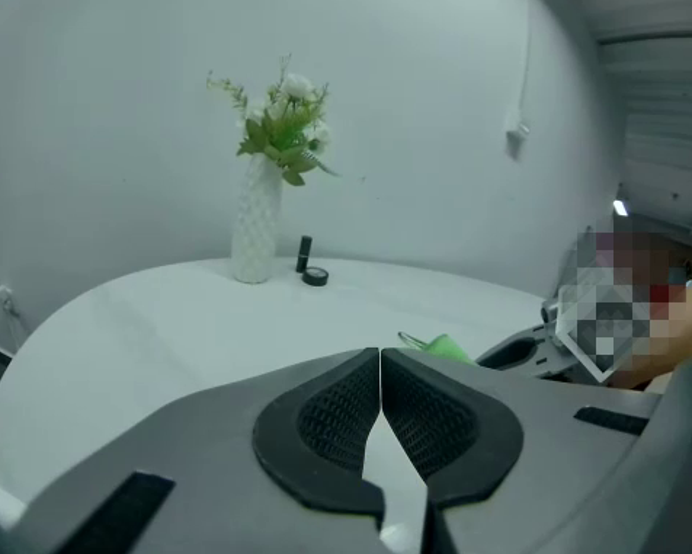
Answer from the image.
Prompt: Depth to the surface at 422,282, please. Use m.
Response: 0.543 metres

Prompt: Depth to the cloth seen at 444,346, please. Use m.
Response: 0.246 metres

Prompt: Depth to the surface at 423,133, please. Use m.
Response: 0.491 metres

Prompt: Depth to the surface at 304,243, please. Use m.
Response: 0.425 metres

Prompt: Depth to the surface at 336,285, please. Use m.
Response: 0.432 metres

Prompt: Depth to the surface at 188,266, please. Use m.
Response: 0.351 metres

